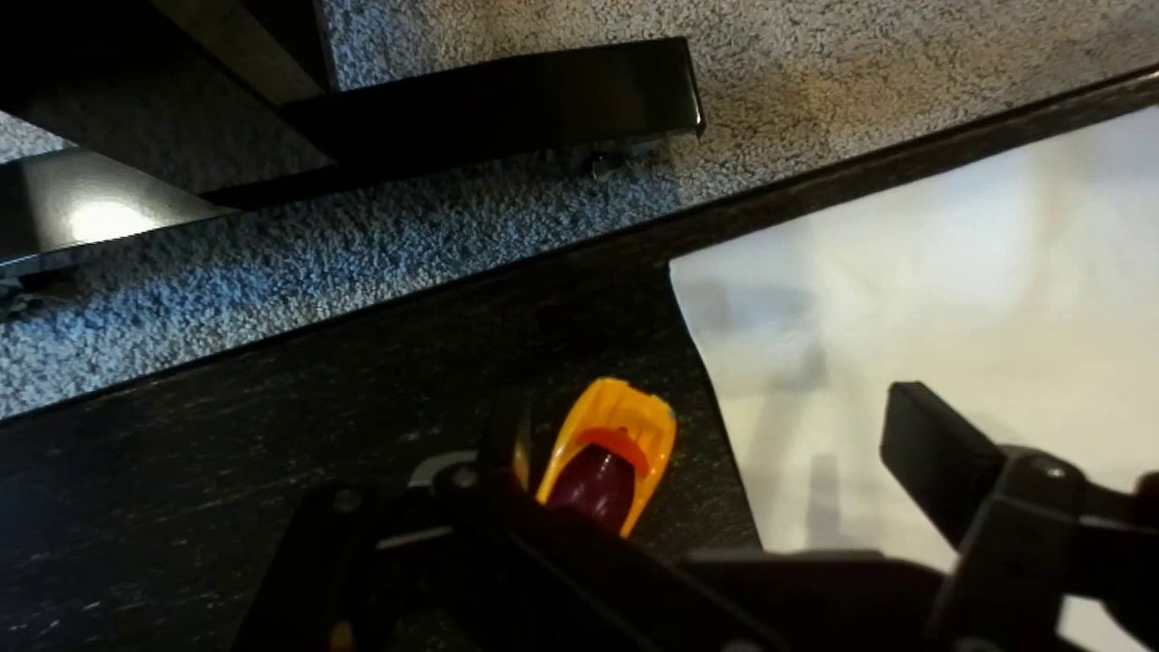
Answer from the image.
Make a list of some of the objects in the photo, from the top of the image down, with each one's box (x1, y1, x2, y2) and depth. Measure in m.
- white paper sheet: [671, 108, 1159, 570], 0.201 m
- orange toy car: [536, 379, 676, 537], 0.174 m

